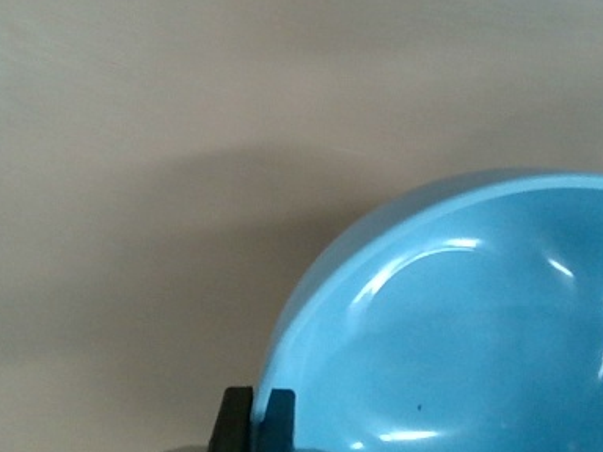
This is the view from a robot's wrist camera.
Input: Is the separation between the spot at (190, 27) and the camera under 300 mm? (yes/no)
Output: yes
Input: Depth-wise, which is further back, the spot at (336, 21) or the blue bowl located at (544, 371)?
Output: spot at (336, 21)
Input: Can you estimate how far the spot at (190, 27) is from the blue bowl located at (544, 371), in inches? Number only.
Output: 6.7
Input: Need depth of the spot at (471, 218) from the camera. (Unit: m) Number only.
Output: 0.184
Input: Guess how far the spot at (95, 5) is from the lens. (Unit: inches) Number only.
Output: 8.5
